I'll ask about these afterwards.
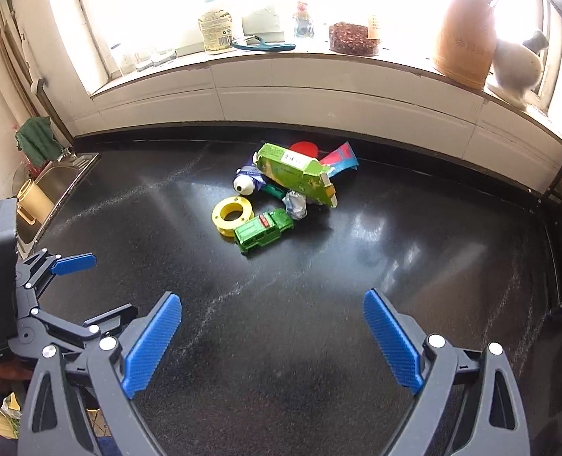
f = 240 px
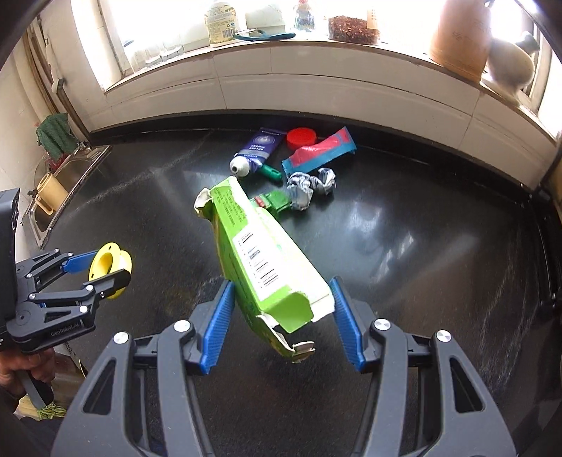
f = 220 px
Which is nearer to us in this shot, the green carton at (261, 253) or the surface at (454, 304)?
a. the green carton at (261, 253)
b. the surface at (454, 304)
a.
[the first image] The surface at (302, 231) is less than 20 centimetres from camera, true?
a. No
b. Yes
a.
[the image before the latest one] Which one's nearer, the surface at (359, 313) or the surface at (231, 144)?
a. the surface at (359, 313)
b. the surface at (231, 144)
a.
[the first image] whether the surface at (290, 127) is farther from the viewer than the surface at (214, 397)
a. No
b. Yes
b.
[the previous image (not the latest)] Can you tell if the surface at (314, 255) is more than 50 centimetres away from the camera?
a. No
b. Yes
a.
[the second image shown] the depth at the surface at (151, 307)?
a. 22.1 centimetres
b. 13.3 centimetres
a.
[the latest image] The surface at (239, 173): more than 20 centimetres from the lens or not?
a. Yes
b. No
a.
